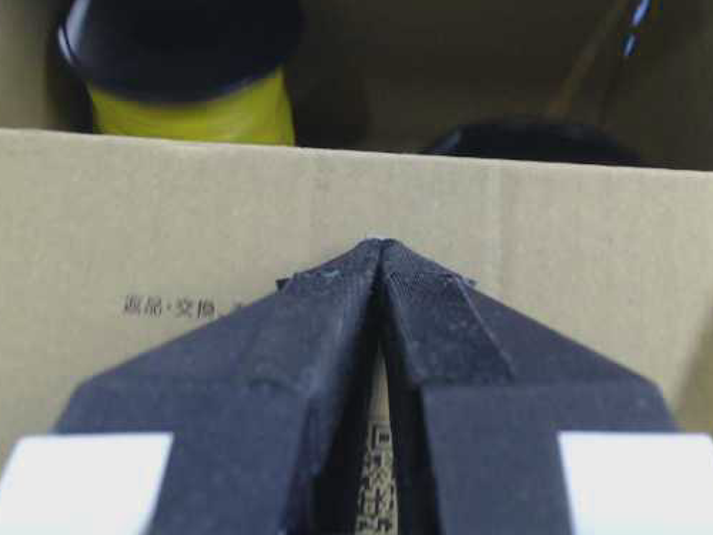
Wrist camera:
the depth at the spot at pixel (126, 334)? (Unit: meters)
0.163 m
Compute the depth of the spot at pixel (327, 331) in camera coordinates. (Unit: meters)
0.098 m
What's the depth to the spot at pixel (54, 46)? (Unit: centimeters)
29.8 cm
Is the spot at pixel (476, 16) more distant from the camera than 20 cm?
yep
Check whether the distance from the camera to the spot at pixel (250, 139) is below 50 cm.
yep
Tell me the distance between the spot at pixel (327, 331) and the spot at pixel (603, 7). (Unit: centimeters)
26.8 cm
